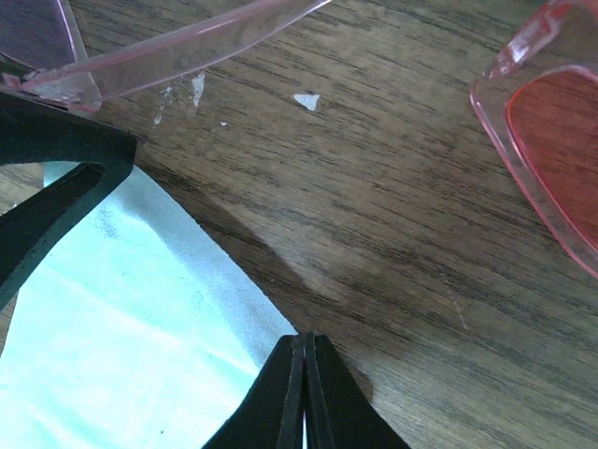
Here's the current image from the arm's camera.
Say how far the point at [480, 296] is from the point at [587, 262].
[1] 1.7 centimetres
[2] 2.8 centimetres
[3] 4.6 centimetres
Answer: 2
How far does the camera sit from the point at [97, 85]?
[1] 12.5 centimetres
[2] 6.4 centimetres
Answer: 1
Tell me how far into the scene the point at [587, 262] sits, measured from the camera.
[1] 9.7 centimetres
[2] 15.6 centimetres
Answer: 1
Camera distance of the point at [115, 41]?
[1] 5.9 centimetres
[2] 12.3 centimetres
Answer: 2
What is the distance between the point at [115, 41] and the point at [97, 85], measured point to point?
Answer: 1.6 centimetres.
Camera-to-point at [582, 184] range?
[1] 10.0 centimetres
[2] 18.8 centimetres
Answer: 1
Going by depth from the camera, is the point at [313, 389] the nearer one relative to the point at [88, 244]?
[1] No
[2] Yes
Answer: 2
